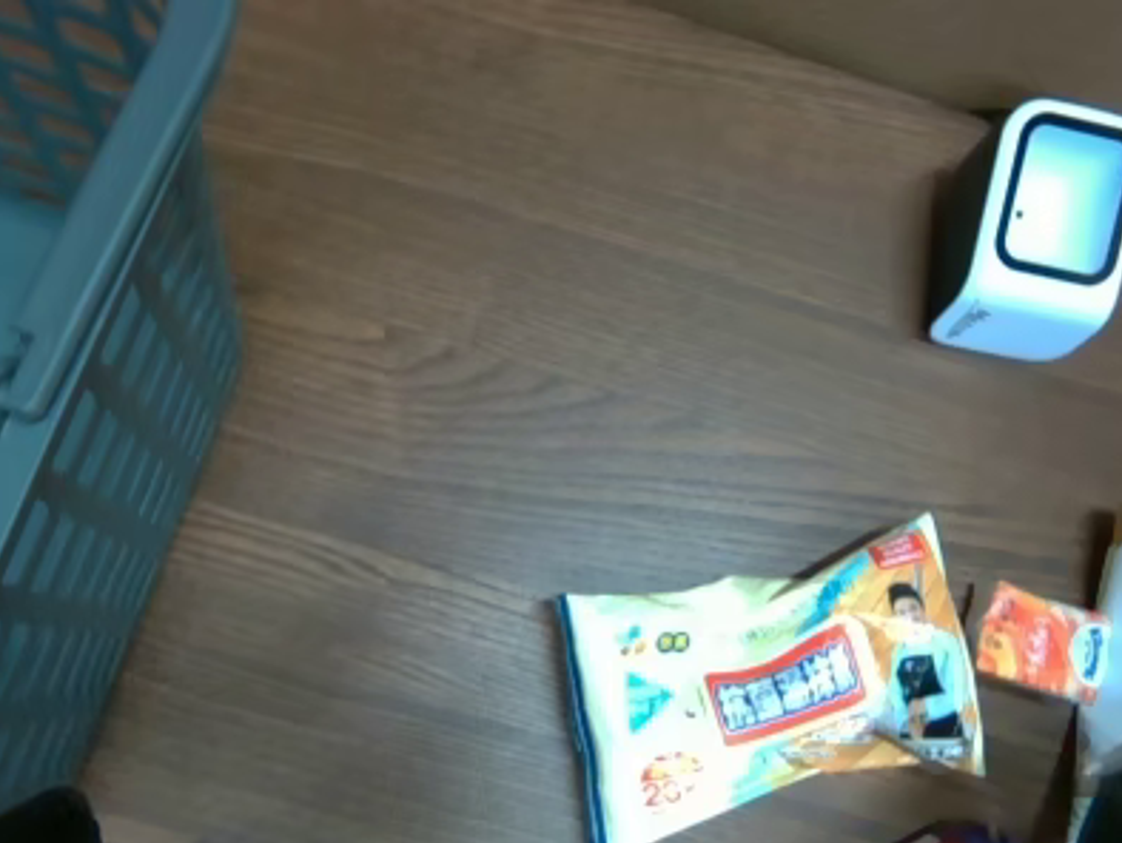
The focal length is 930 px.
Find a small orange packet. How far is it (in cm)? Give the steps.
Location: (1043, 639)
Edges: (980, 623), (1107, 665)
Span in pixels = sqrt((1107 - 980)^2 + (665 - 623)^2) = 134 px
True span: about 7.8 cm
Depth = focal length * true span / span in pixels = 930 * 7.8 / 134 = 54.1 cm
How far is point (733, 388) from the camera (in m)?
0.541
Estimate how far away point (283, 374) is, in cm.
50.4
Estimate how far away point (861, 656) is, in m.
0.474
